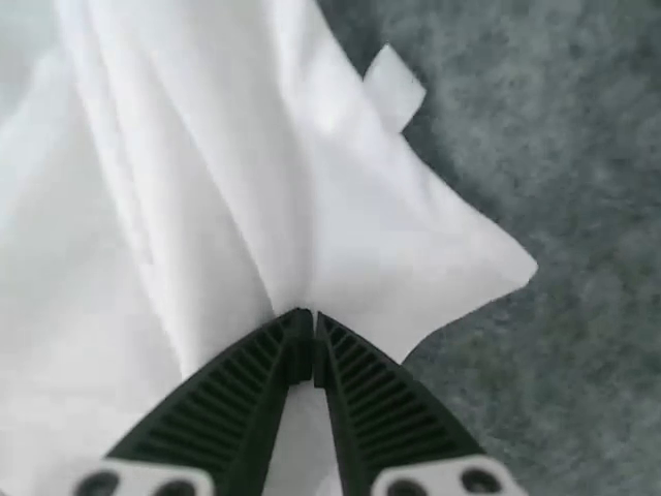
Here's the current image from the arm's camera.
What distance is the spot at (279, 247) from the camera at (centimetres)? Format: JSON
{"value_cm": 11.7}
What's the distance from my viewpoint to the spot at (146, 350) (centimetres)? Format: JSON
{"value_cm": 12.4}
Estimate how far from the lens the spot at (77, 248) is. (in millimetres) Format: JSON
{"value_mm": 114}
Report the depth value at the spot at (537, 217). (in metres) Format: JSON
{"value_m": 0.122}
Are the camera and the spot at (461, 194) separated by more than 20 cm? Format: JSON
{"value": false}
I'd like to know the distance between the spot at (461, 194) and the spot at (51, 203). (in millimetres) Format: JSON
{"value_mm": 101}
